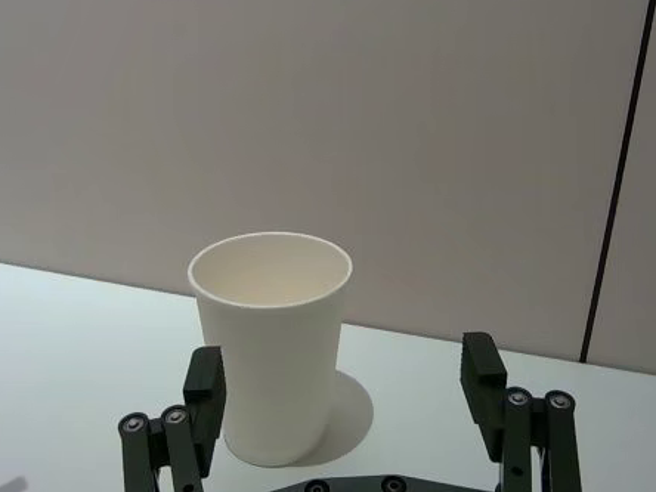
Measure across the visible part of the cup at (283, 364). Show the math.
Real size ≈ 13.8 cm
Opposite edges: (265, 233), (297, 465)
Size in pixels = sqrt((297 - 265)^2 + (465 - 233)^2) = 234 px
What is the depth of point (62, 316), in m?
0.473
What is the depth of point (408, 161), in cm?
40.2
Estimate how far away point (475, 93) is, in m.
0.372
